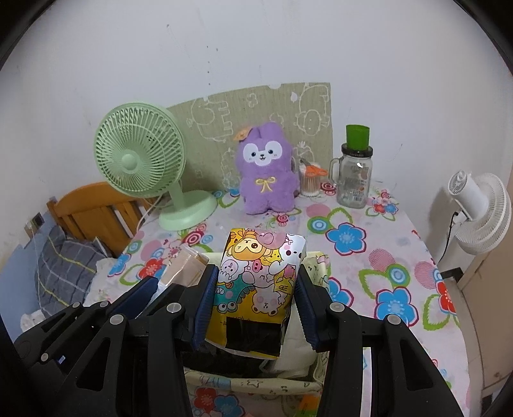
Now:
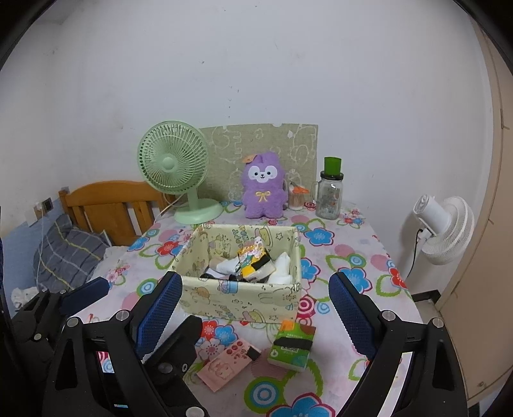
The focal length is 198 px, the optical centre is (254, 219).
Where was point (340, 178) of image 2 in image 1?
[369, 154]
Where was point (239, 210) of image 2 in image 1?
[237, 202]
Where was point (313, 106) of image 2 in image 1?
[320, 59]
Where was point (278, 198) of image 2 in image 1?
[287, 184]
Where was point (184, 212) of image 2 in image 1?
[169, 214]
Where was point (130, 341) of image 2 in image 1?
on the gripper
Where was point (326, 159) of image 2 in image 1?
[348, 128]
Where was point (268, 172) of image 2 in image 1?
[270, 151]
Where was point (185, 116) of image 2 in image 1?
[155, 93]
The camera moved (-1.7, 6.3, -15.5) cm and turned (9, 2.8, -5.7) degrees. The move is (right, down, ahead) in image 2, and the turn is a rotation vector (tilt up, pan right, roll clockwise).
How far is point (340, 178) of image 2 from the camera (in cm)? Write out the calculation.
In image 1: (369, 154)
Lens distortion: too large to triangulate
Estimated depth ≈ 52.5 cm
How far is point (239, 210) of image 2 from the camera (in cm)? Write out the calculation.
In image 1: (237, 202)
Lens distortion: small
Without the rotation = (237, 202) rotated by (-9, -2.8, 5.7) degrees = (227, 231)
Shift in y = 231 − 210 = 21 px
Pixels from centre = 231 − 219 = 12 px
Depth = (focal length × move down − pixels from centre × move ahead) / shift = (198 × 6.3 − 12 × (-15.5)) / 21 = (1247.4 − (-186)) / 21 = 1433.4 / 21 = 68.3 cm
